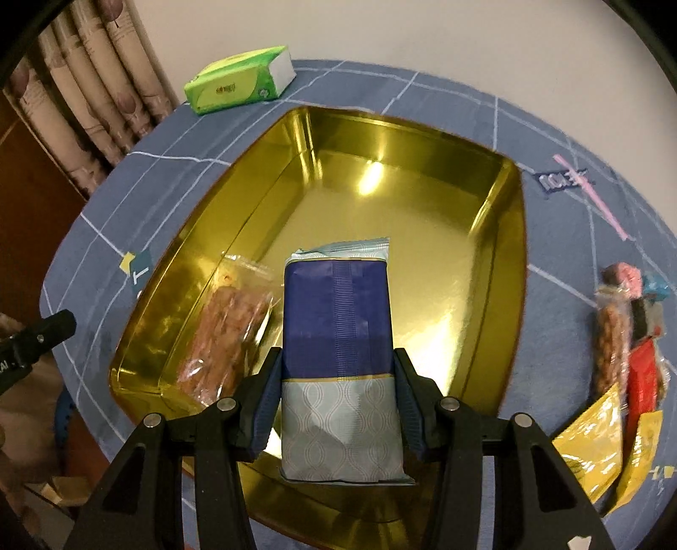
So how far away from us is the spot at pixel x=161, y=286 in this picture, in inches? Tell me briefly.
Answer:
The camera is 4.8 inches from the spot at pixel x=161, y=286.
Let me know the depth of the spot at pixel x=348, y=438. Give it in inches. Tell me briefly.
Answer:
Estimated at 3.6 inches.
Let me know the depth of the spot at pixel x=544, y=226. Give it in inches. Tell me briefly.
Answer:
The depth is 6.5 inches.
whats closer to the camera the spot at pixel x=235, y=488 or the spot at pixel x=473, y=383
Tell me briefly.
Answer:
The spot at pixel x=235, y=488 is nearer.
How much distance separates the camera from the spot at pixel x=332, y=198, in inches? Tell me briefly.
Answer:
7.3 inches from the camera.
please estimate depth for the spot at pixel x=448, y=407
Give it in inches. Tell me briefly.
Answer:
Somewhere near 2.9 inches.
